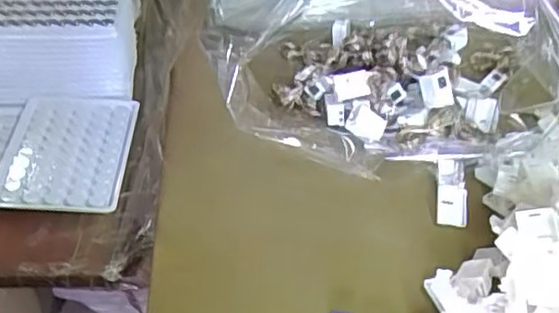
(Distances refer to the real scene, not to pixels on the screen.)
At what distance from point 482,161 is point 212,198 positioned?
0.627ft

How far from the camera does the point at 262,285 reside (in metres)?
0.387

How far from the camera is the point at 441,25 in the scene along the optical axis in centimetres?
56.6

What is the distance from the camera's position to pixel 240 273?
15.53 inches

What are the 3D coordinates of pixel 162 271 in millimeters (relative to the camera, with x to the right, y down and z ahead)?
(-73, 72, 396)

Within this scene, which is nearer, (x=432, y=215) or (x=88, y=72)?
(x=432, y=215)

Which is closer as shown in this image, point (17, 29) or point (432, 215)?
point (432, 215)

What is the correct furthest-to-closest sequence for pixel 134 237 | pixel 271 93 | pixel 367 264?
pixel 271 93 > pixel 134 237 > pixel 367 264

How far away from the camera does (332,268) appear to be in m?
0.397

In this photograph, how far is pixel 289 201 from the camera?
17.11 inches

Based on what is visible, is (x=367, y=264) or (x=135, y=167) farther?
(x=135, y=167)

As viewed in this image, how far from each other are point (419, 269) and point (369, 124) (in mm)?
120

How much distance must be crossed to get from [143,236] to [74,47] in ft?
0.569

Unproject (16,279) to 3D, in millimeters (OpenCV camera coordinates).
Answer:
(-182, 85, 435)

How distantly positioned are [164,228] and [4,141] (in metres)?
0.182

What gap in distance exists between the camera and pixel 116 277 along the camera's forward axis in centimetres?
44.1

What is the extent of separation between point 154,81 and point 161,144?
80 mm

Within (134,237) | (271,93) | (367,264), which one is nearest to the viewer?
(367,264)

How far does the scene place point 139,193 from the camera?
494 mm

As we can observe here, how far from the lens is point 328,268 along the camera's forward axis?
39.6 cm

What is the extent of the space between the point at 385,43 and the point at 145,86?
8.98 inches

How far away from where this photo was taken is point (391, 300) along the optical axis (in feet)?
1.275

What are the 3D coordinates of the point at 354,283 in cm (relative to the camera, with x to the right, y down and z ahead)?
(4.6, 7.8, 39.2)
